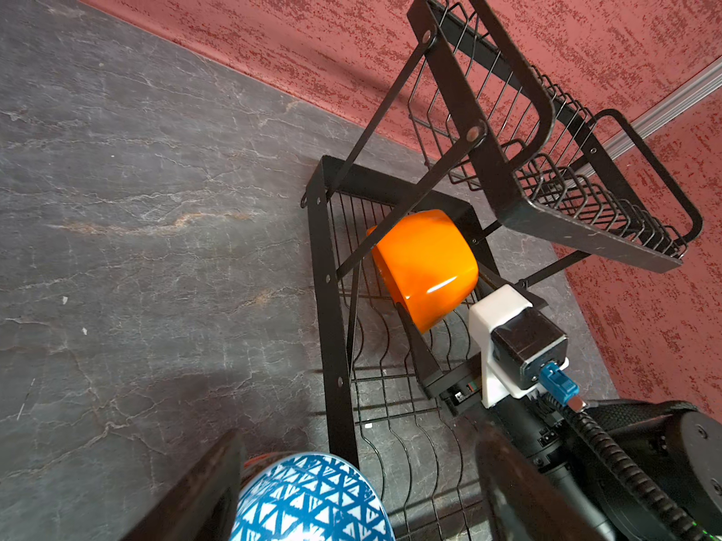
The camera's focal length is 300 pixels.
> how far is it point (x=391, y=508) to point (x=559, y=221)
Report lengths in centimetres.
Roughly 28.7 cm
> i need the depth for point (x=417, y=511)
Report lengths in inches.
Roughly 12.1 in
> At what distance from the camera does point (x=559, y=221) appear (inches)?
Roughly 6.6 in
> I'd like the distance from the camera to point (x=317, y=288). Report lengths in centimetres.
Roughly 32.9 cm
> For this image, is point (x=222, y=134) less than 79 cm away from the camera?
Yep
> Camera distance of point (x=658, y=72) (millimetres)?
Roughly 583 mm
